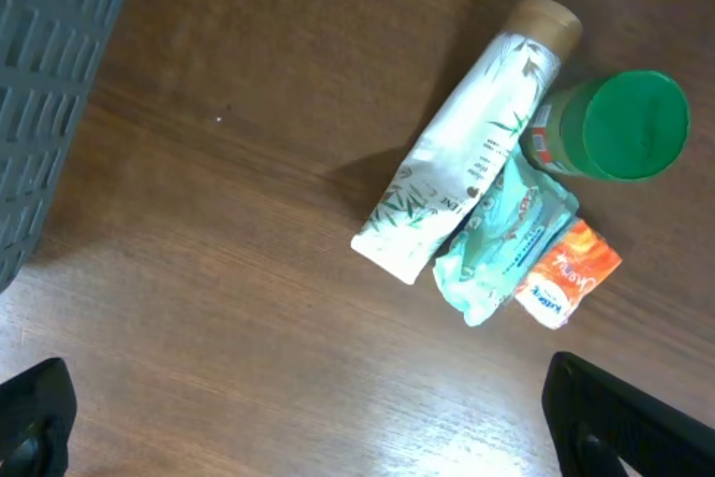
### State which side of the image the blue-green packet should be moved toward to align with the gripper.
left

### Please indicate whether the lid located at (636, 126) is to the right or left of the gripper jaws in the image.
right

